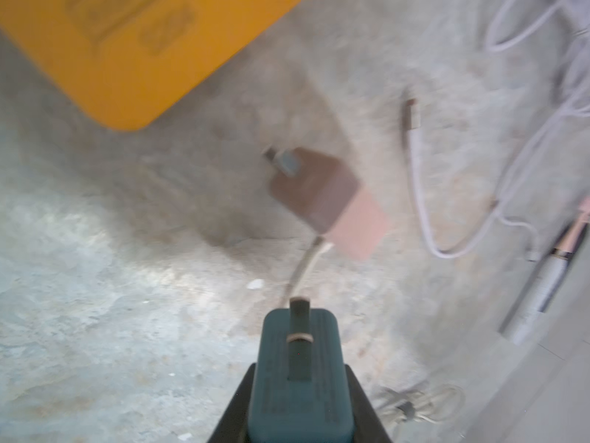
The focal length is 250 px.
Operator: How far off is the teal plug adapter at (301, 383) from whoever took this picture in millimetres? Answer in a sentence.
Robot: The distance from the camera to the teal plug adapter at (301, 383) comes out to 68 millimeters.
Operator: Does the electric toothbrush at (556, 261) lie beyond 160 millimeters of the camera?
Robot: yes
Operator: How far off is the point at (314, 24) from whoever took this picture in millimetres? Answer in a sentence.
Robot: From where the picture was taken, the point at (314, 24) is about 106 millimeters away.
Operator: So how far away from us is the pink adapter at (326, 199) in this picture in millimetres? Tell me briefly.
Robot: The pink adapter at (326, 199) sits 93 millimeters from the camera.
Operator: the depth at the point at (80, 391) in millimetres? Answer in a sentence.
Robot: The distance between the lens and the point at (80, 391) is 115 millimeters.
